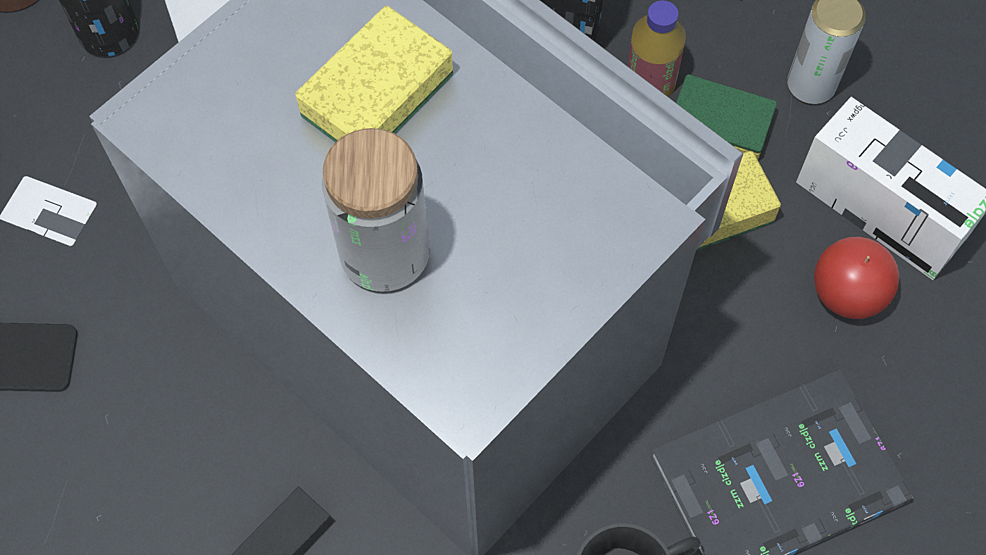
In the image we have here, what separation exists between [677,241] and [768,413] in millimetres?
321

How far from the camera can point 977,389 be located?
1.33 meters

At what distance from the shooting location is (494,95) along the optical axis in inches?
43.25

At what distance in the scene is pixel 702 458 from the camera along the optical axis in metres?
1.28

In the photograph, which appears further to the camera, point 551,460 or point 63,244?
point 63,244

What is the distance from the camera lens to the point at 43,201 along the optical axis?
141.5 centimetres

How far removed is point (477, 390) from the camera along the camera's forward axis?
995 millimetres

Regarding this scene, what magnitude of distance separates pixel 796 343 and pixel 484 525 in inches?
15.08

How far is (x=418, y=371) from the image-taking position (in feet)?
3.29

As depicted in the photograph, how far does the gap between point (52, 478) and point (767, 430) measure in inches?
26.59

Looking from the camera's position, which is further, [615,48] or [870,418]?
[615,48]

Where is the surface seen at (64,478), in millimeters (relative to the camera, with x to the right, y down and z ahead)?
(-404, 190, 1294)

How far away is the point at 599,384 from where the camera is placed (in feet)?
3.80

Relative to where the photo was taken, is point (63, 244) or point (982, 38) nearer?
point (63, 244)

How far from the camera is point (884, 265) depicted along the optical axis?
1304 mm

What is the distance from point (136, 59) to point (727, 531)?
0.80 metres

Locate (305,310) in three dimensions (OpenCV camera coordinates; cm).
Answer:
(-14.0, 2.4, 102.2)

